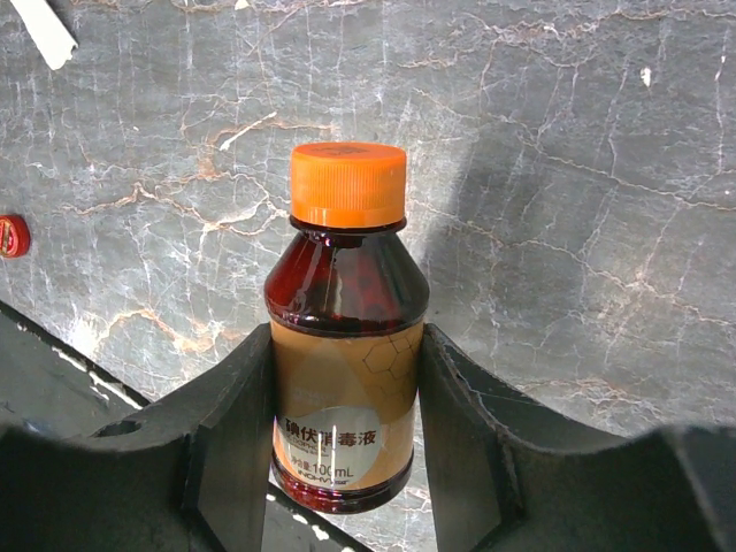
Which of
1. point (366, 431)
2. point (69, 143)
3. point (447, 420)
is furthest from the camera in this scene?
point (69, 143)

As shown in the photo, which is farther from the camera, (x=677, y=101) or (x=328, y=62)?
(x=328, y=62)

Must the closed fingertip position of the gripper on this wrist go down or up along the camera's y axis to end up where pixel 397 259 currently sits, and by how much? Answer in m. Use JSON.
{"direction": "up", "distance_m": 0.021}

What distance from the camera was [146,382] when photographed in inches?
10.71

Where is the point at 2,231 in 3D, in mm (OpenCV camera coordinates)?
(-218, -26, 288)

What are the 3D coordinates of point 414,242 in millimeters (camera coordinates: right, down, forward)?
(19, -14, 200)

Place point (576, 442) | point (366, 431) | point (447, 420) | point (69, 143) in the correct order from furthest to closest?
point (69, 143), point (366, 431), point (447, 420), point (576, 442)

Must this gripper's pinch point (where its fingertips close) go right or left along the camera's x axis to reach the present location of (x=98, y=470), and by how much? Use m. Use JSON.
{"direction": "left", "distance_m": 0.019}

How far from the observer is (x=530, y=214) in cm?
18.2

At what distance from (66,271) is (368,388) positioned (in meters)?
0.24

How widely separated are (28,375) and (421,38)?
308 millimetres

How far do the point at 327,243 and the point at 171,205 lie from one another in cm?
15.8

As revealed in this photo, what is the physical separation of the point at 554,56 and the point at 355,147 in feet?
0.30

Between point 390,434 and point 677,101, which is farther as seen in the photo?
point 677,101

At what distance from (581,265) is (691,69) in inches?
2.72

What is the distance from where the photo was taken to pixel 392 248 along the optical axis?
121 mm

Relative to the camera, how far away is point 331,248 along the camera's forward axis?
0.12 m

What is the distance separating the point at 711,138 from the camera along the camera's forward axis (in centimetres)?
15.8

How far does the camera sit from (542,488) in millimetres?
52

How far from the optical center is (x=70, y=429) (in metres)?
0.30

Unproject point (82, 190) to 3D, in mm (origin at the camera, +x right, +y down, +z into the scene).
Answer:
(-157, -47, 267)

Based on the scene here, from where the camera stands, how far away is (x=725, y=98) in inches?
6.12

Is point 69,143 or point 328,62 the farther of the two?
point 69,143

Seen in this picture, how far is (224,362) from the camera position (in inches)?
4.24

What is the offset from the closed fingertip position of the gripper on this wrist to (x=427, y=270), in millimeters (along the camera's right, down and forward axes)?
(29, -19, 51)

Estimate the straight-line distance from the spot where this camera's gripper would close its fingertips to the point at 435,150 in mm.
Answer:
84

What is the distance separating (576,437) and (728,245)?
13.2 cm
